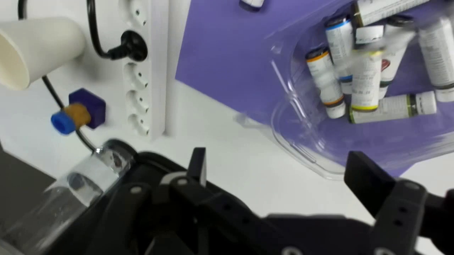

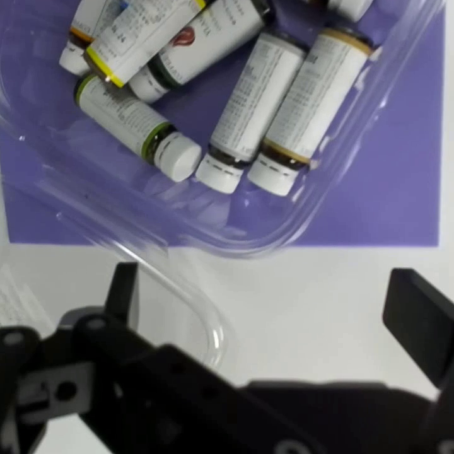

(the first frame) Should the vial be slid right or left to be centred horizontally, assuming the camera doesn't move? left
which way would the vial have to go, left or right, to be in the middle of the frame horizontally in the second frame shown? right
